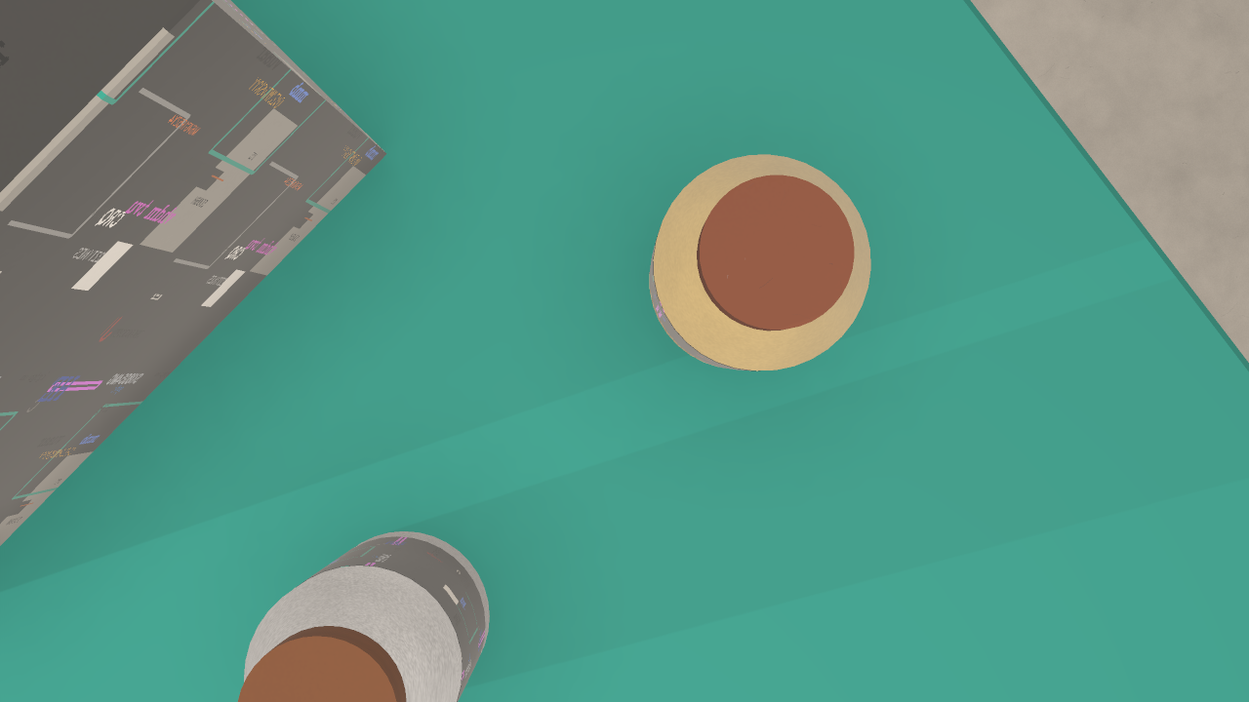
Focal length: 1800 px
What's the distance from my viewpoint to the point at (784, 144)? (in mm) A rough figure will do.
464
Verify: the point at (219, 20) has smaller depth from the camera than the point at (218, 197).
Yes.
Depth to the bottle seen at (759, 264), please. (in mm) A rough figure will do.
347
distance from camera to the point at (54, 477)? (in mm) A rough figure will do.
449
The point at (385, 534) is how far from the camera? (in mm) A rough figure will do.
458
